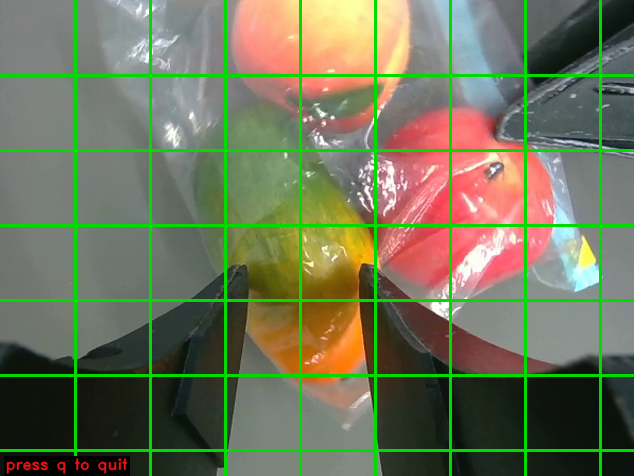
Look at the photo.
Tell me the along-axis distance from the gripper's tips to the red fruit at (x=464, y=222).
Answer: The red fruit at (x=464, y=222): 1.9 cm.
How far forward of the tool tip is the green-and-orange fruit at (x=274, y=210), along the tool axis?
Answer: I'd say 1.6 cm.
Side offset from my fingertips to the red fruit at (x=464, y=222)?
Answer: Should be 6.1 cm right.
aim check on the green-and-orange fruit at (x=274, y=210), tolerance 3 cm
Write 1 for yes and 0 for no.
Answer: 1
